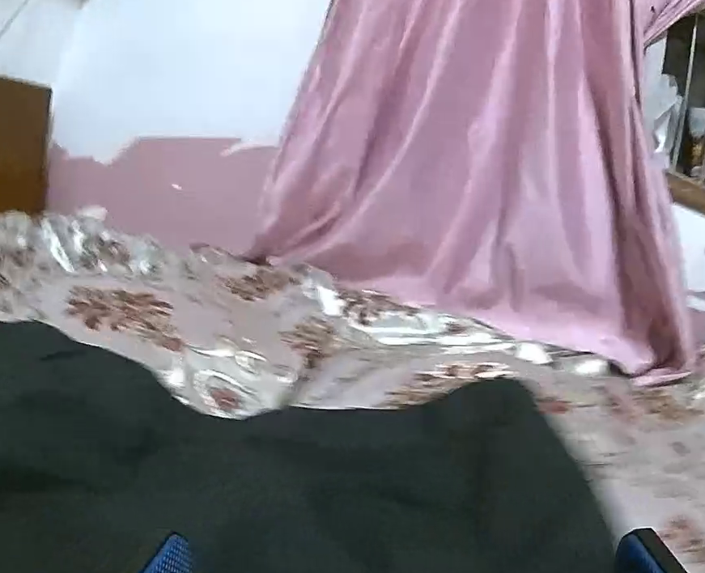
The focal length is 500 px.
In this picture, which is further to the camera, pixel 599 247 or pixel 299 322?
pixel 599 247

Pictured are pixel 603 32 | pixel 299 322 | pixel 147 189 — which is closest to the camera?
pixel 299 322

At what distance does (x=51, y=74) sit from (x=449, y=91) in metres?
1.28

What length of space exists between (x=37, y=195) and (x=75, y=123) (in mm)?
257

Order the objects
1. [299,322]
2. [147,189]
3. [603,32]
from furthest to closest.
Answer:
[147,189], [603,32], [299,322]

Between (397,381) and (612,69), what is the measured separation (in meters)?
0.99

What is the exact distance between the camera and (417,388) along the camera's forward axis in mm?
482

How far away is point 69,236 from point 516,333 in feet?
3.65

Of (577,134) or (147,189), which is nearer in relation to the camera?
(577,134)

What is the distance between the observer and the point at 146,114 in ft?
4.46

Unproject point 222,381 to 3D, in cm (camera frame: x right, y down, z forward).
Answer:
(-14.0, 9.7, 51.5)

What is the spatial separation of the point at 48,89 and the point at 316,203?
3.321 feet

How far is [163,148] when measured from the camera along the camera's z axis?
136.2 cm

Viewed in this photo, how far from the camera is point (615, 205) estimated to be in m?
1.07

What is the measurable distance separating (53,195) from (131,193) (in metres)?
0.34

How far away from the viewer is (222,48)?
51.19 inches

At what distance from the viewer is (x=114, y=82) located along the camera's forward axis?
1359 millimetres

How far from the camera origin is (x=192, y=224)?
135.8cm

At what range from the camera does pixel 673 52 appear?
112.6cm

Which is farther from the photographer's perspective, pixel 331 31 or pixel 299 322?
pixel 331 31

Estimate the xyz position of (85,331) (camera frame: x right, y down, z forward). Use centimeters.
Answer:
(-27.5, 3.3, 46.0)

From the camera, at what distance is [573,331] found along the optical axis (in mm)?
1086

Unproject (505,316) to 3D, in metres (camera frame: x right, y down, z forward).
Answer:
(0.361, 0.066, 1.142)
